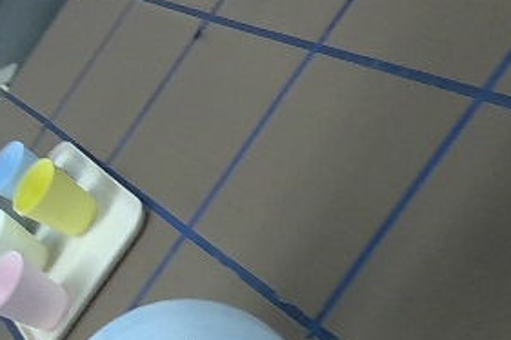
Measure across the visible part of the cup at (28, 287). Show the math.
Real span ≈ 6.8 cm
Endpoints: (13, 319), (39, 267)
Span in the image = √((39 − 13)² + (319 − 267)²) = 58 px
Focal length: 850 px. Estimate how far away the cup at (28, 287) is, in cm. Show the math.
Distance = focal length × real span ÷ span in the image = 850 × 6.8 ÷ 58 = 99.7 cm
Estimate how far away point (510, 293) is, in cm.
60.1
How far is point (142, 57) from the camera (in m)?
1.194
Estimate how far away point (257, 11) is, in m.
1.026
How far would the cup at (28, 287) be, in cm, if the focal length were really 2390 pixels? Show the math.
Distance = focal length × real span ÷ span in the image = 2390 × 6.8 ÷ 58 = 280.2 cm
